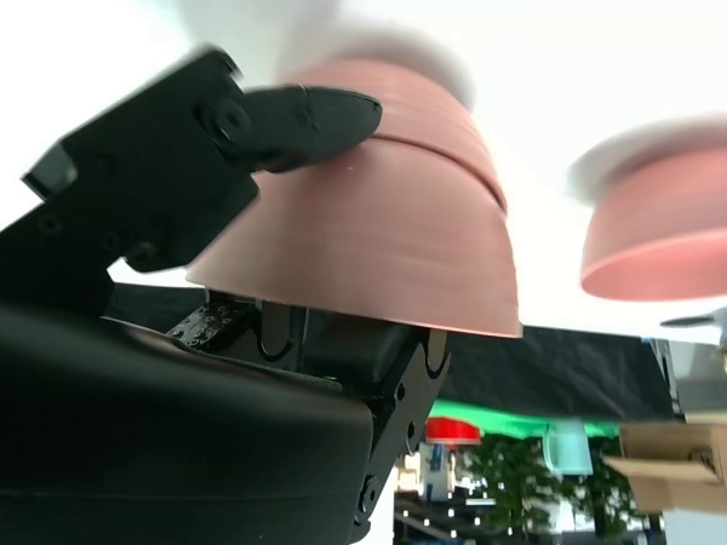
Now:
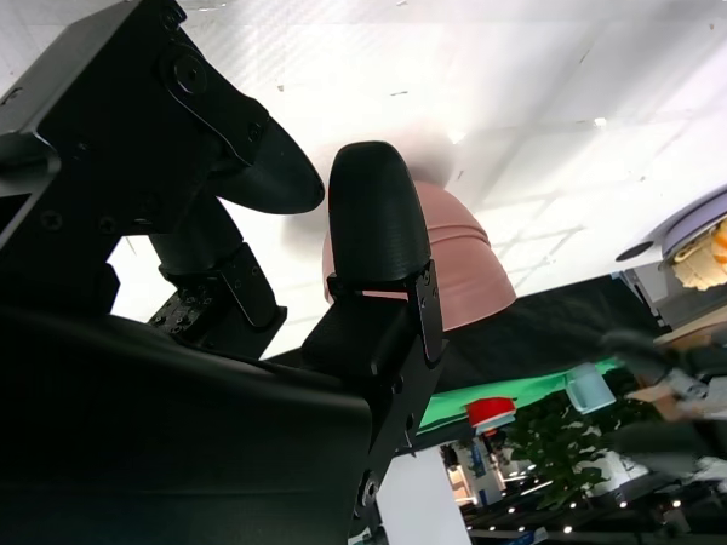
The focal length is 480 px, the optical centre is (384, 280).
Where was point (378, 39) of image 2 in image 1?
out of view
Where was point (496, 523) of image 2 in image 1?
[432, 519]
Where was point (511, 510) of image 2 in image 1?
[451, 513]
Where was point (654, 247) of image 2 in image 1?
[713, 326]
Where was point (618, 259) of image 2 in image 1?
[662, 324]
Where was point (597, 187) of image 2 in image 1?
hidden
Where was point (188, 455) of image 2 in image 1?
on the gripper
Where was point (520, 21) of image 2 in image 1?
out of view
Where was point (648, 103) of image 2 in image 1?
out of view
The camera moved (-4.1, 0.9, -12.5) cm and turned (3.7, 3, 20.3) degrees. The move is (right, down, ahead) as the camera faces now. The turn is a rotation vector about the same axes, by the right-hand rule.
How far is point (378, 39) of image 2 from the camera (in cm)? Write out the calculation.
Same point in image 1: out of view, so can't triangulate
Depth ≈ 23.3 cm
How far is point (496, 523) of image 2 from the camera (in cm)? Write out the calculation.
Same point in image 1: (432, 519)
Lens distortion: small
Corrected for the turn = (432, 519) rotated by (-3.7, -3, -20.3) degrees = (496, 528)
Shift in y = 528 − 523 = 5 px, too small to triangulate
Depth ≈ 610.2 cm
